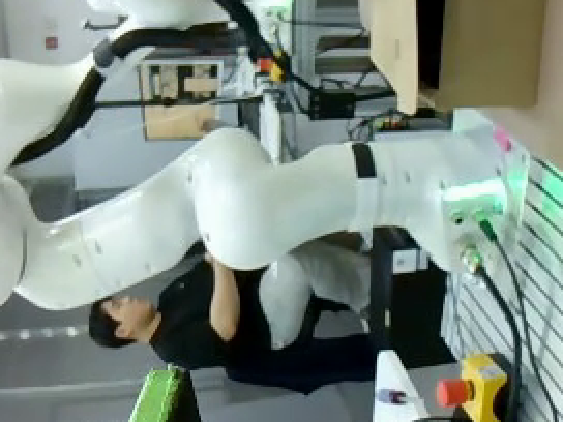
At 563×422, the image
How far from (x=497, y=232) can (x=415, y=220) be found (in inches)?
4.20

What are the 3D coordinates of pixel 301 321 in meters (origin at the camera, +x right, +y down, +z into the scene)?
(0.080, 0.478, 3.235)

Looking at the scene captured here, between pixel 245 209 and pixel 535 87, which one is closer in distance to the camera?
pixel 535 87

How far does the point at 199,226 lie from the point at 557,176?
1.364 ft

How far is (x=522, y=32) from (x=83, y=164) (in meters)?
5.234

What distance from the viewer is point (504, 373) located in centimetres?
94.7

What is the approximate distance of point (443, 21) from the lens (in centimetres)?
55.1

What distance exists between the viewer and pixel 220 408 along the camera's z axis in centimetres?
401.4

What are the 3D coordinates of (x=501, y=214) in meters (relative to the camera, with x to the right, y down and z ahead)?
(0.274, 0.005, 0.914)

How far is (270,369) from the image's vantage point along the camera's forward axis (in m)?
3.209

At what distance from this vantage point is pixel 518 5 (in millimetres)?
529

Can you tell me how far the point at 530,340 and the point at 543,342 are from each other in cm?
3.2

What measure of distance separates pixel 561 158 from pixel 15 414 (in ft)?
13.763

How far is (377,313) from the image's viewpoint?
267.7 centimetres

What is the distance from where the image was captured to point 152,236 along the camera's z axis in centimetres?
87.9

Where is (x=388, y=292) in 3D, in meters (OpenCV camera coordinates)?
(0.356, 0.276, 2.512)

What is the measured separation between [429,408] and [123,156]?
185.67 inches

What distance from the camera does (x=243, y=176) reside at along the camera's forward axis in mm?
870

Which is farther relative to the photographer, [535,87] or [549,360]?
[549,360]

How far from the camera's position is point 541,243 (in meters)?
0.847
